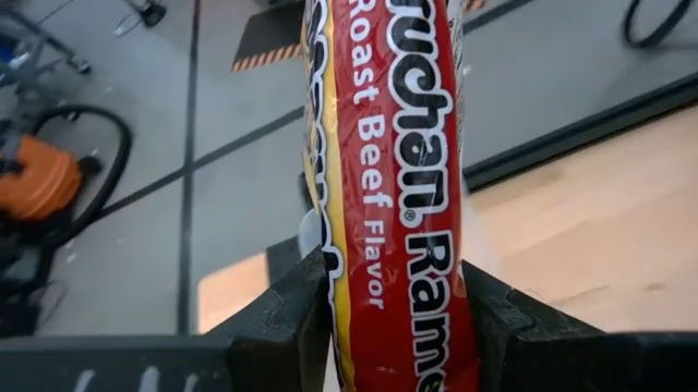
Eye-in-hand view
distance camera point [159, 345]
Reply in plain English. The camera is 0.035 metres from point [159, 345].
Give me the range from the camera to point [680, 78]. Reply in plain English. 0.299 metres or so.
Point [49, 205] closer than point [671, 307]? Write 1 for yes and 0 for no. 0
